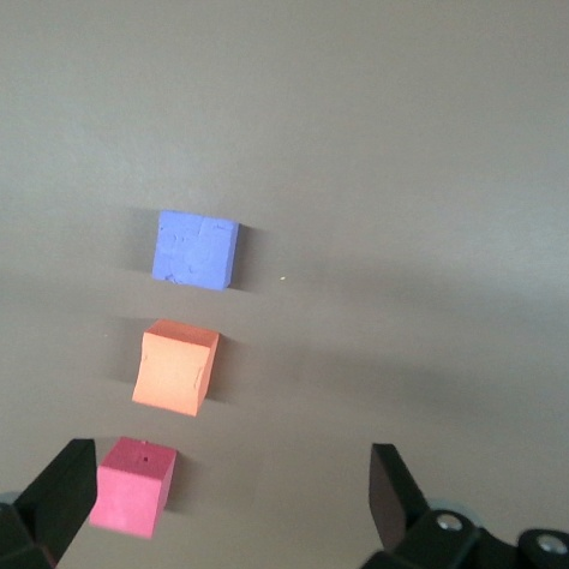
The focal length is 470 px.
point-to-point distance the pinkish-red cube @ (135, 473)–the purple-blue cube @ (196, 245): 0.22 meters
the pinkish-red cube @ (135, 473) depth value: 0.42 meters
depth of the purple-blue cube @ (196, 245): 0.39 meters
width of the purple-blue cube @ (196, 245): 0.06 meters
